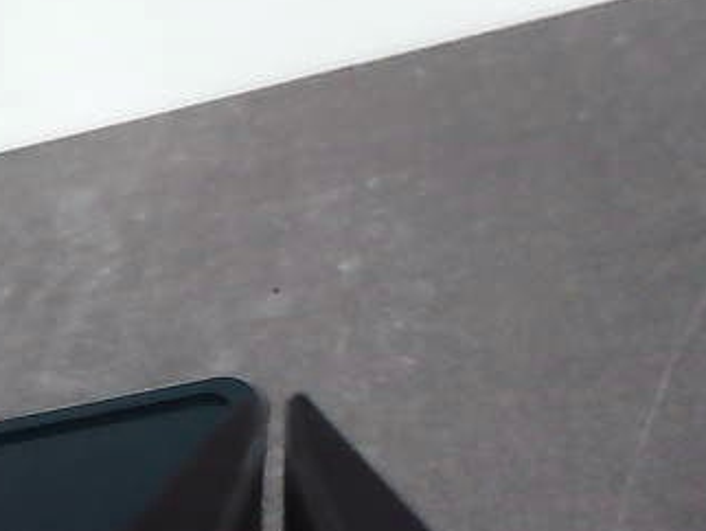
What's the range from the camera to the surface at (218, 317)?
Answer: around 510 millimeters
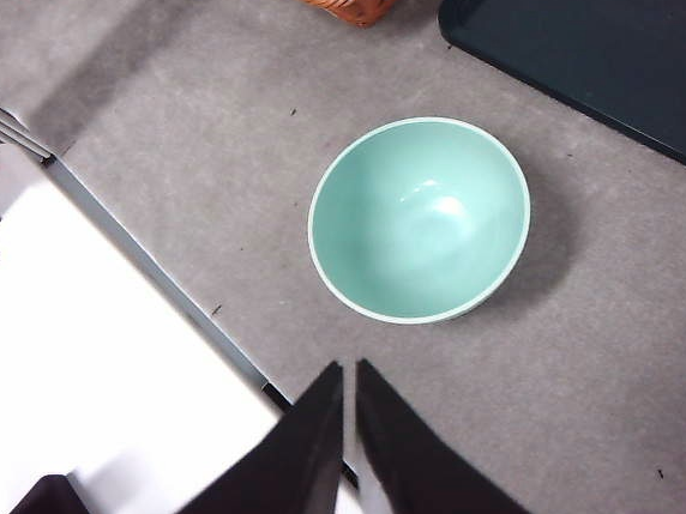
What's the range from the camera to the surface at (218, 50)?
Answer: around 451 millimeters
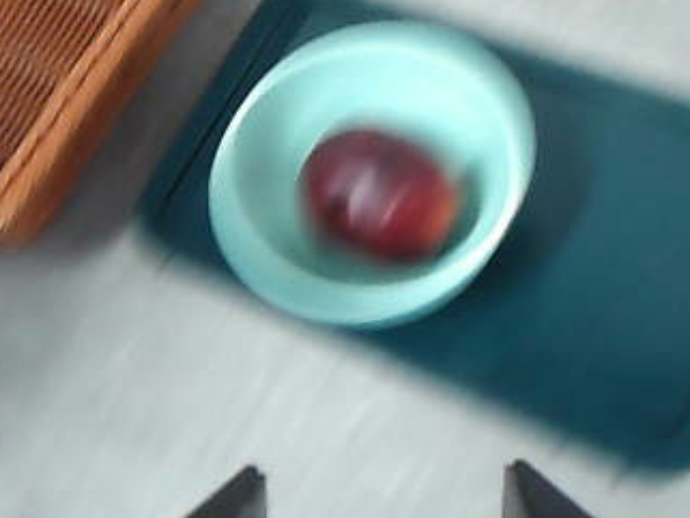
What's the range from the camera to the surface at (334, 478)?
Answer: around 385 millimeters
